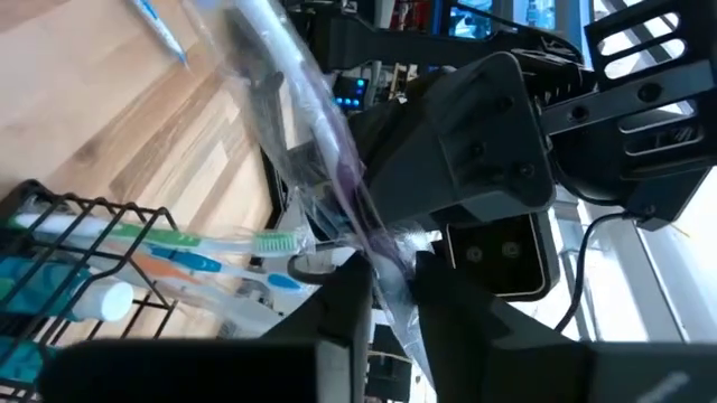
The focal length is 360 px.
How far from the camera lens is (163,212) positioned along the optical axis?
233mm

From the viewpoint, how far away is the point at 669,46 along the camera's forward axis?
127 millimetres

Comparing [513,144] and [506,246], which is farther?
[506,246]

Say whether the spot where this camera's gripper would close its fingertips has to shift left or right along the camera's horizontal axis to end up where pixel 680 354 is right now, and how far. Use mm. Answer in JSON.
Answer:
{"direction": "right", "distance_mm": 20}

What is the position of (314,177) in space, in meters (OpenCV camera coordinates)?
(-0.013, -0.007, 0.107)

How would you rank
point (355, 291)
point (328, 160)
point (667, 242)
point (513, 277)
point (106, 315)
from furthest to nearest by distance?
point (667, 242) → point (106, 315) → point (513, 277) → point (328, 160) → point (355, 291)

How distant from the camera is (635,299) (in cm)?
317.8

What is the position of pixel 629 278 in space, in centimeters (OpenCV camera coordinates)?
(249.3, 69.6, 330.2)

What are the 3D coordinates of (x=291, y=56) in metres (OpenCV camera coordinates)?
(-0.018, -0.039, 0.097)

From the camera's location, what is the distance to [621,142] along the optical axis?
13.8 centimetres

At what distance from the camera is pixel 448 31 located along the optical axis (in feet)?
3.041

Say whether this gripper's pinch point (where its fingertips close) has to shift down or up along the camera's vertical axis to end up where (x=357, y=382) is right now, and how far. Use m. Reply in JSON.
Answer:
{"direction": "down", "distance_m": 0.017}

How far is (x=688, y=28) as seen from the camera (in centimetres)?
11.7

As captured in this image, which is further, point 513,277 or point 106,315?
point 106,315

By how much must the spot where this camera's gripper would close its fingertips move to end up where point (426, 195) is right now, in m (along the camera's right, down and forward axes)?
(0.010, -0.021, 0.001)

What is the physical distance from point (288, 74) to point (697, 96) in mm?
137

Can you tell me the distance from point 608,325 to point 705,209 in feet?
4.101

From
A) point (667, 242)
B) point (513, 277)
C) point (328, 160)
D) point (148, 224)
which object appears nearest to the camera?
point (328, 160)

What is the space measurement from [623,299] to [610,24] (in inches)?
159.08

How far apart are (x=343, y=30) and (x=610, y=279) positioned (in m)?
3.980

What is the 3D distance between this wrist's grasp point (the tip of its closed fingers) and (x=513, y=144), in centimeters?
6.4

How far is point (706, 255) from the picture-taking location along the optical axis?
2.819 metres

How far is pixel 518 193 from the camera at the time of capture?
133 millimetres

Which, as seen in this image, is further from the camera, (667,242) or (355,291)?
(667,242)

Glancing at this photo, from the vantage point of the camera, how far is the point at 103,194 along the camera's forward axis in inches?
12.20

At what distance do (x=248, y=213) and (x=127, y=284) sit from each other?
1.418ft

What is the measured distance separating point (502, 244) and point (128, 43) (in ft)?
1.115
